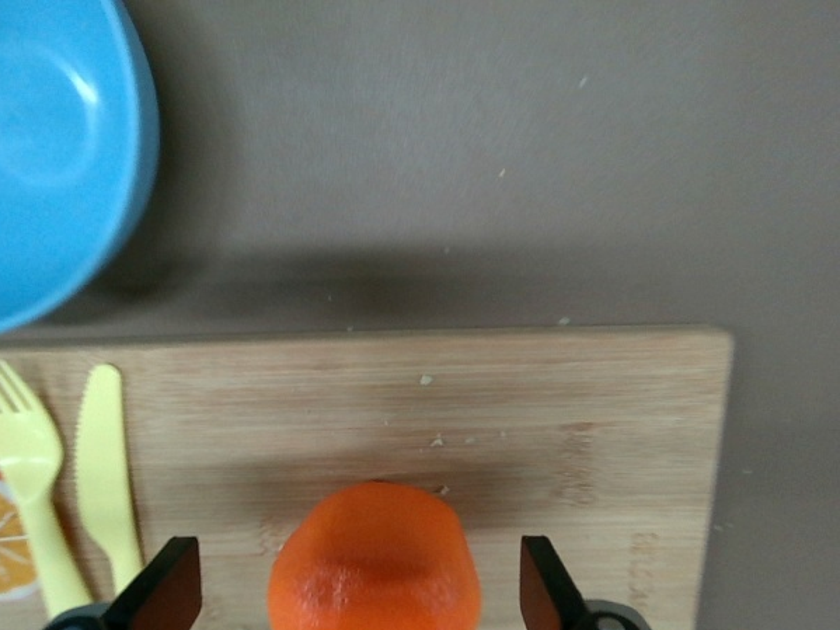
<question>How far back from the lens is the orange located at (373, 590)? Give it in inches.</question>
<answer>6.4 inches.</answer>
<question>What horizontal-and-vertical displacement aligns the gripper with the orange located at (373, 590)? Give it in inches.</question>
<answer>0.1 inches right and 0.5 inches down.</answer>
